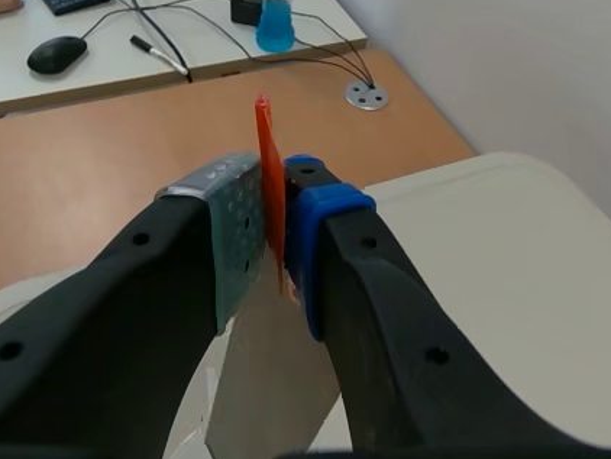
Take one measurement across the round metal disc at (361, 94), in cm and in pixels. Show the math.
Actual span ≈ 7.3 cm
Endpoints: (345, 90), (387, 102)
Span in pixels = √((387 - 345)² + (102 - 90)²) = 44 px
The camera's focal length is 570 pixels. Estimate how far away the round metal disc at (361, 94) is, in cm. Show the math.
Distance from the camera = focal length · actual span / span in pixels = 570 · 7.3 / 44 = 94.6 cm
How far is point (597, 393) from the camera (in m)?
0.405
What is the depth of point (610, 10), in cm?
62.2
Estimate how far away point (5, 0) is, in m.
0.990
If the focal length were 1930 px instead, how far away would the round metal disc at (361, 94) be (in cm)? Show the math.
Distance from the camera = focal length · actual span / span in pixels = 1930 · 7.3 / 44 = 320.2 cm
